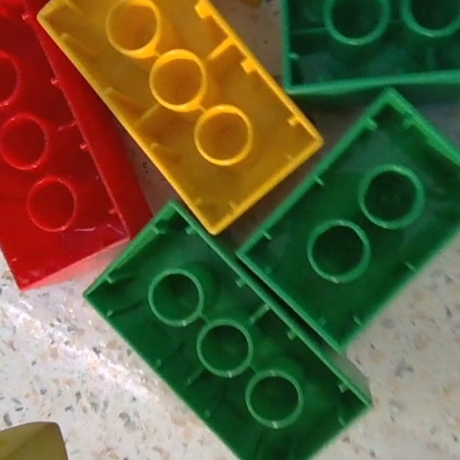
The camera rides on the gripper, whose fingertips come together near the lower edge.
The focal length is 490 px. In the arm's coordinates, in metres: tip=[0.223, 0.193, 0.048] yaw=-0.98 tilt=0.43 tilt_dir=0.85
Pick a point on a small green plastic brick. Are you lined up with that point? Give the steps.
Small green plastic brick: pixel (431, 28)
Where the gripper would land: (286, 413)
Error right in the picture ≈ 0.033 m
Error up in the picture ≈ 0.085 m
Picture right, in the arm's axes = (cos(yaw), sin(yaw)) = (cos(-0.98), sin(-0.98)) = (0.557, -0.830)
Picture up, in the arm's axes = (-sin(yaw), cos(yaw)) = (0.830, 0.557)
Move = error right × picture right + error up × picture up = 0.033 × (0.557, -0.830) + 0.085 × (0.830, 0.557) = (0.089, 0.020) m
Goal = tip + move = (0.223, 0.193) + (0.089, 0.020) = (0.312, 0.213) m
Length of the move = √(0.089² + 0.020²) = 0.091 m
Lined up (within 0.02 m)? 0.091 ≥ 0.02, so no
